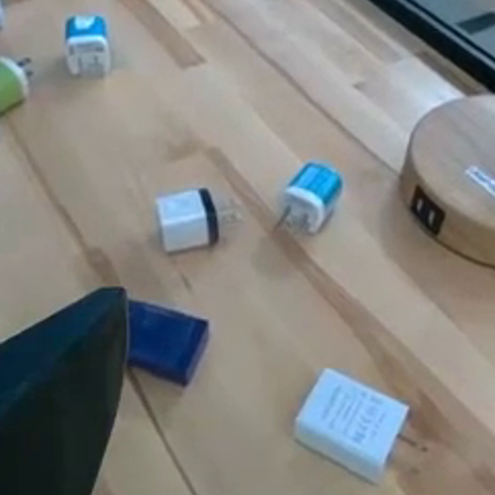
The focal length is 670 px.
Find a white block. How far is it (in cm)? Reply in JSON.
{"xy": [348, 424], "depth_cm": 32.0}
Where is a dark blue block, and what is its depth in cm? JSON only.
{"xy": [164, 342], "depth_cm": 35.4}
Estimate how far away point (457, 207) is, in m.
0.409
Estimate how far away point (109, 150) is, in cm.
47.8
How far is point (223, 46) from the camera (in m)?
0.577
